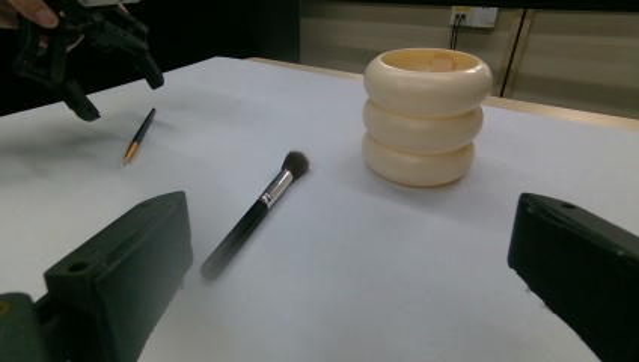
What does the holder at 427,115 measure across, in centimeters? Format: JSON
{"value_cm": 9.6}

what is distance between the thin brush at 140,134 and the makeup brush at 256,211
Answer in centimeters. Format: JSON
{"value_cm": 22.1}

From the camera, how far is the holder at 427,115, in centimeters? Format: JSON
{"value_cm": 24.7}

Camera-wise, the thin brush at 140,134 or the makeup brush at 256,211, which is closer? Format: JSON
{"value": "makeup brush"}

